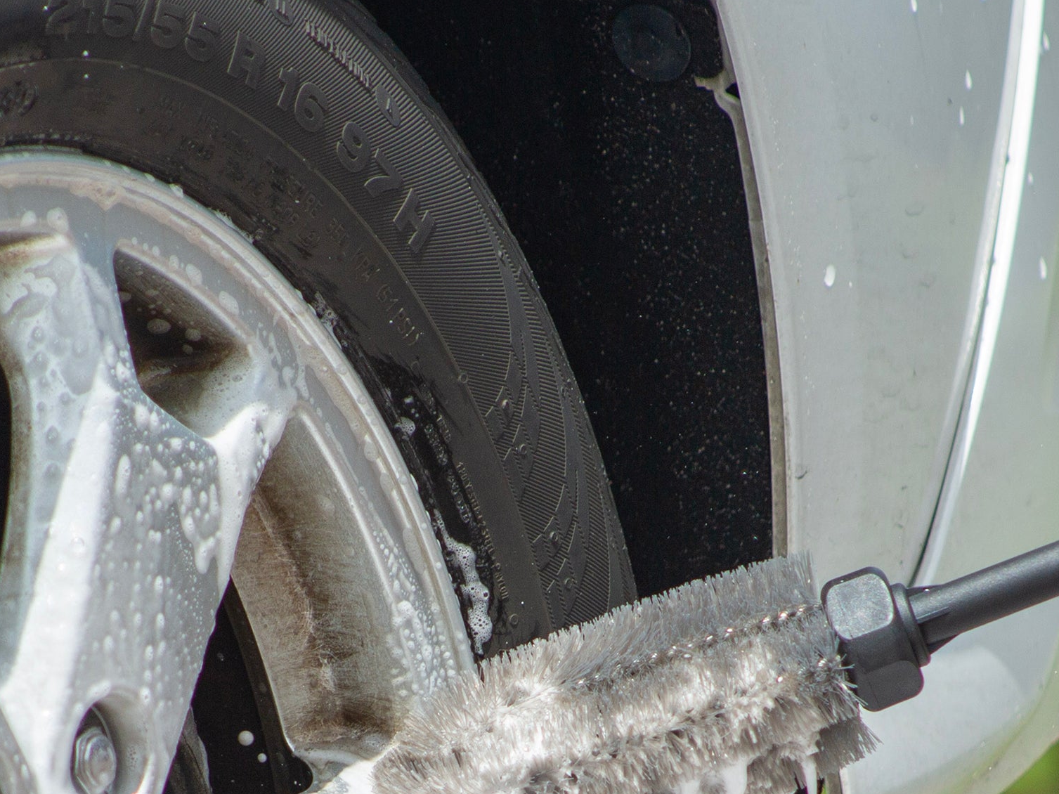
Tell me the distance between the camera and the wand connector fitting. Round it.
about 4 ft
